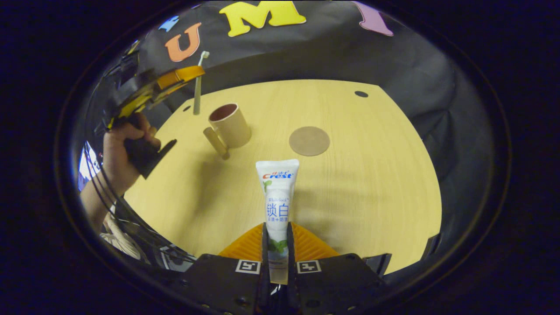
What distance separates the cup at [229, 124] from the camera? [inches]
around 10.3 inches
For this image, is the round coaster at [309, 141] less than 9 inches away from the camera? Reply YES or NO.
NO
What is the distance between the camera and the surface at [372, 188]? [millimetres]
around 213 millimetres
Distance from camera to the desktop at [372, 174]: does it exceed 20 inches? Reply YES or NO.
NO
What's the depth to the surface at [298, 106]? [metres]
around 0.382 metres
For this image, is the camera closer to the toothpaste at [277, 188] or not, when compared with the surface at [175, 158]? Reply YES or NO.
YES
